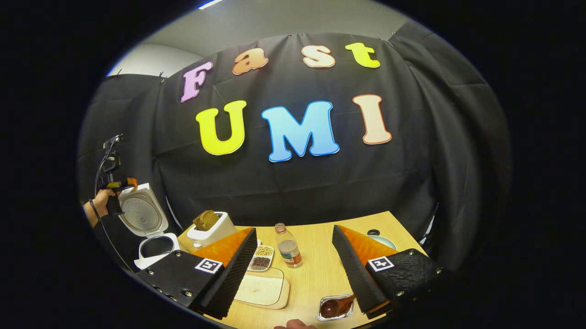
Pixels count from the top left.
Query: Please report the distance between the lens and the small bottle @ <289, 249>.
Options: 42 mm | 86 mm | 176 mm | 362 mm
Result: 362 mm
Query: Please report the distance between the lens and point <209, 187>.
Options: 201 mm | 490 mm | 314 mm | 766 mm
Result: 766 mm
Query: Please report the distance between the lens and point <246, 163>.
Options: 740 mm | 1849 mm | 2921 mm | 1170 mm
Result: 740 mm
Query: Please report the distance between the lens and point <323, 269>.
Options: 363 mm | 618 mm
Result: 363 mm
